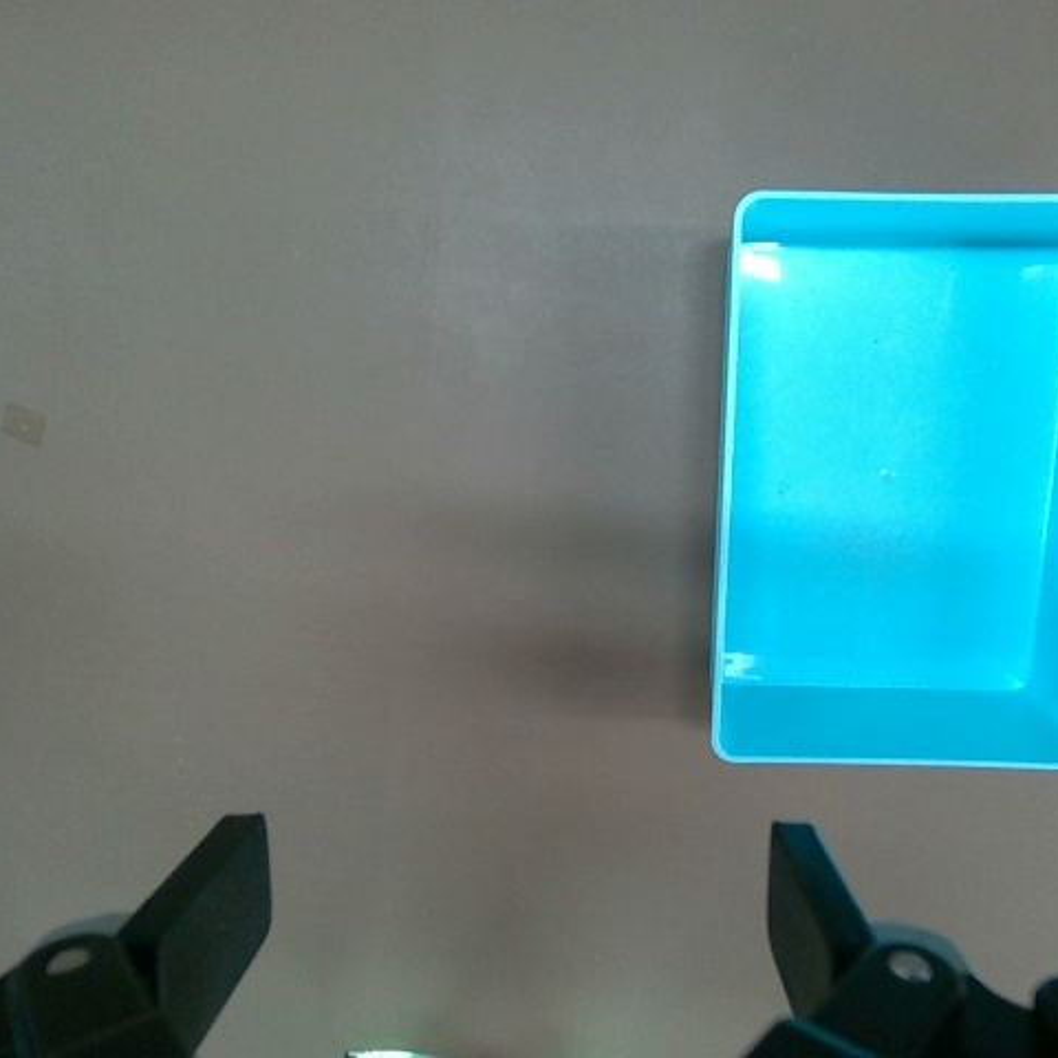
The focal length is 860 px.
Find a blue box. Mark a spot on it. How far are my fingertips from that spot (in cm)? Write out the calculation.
Where the fingertips would meet: pixel (527, 843), depth: about 16.4 cm
Blue box: pixel (953, 369), depth: about 54.8 cm
Forward = object depth - fingertip depth = 54.8 - 16.4 = 38.4 cm
Right of the fingertips: about 25.0 cm
Down from the fingertips: about -16.5 cm
Straight-line distance = sqrt(forward^2 + right^2 + down^2) = sqrt(38.4^2 + 25.0^2 + (-16.5)^2) = 48.7 cm
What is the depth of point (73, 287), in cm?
56.5
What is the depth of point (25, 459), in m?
0.588
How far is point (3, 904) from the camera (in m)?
0.652
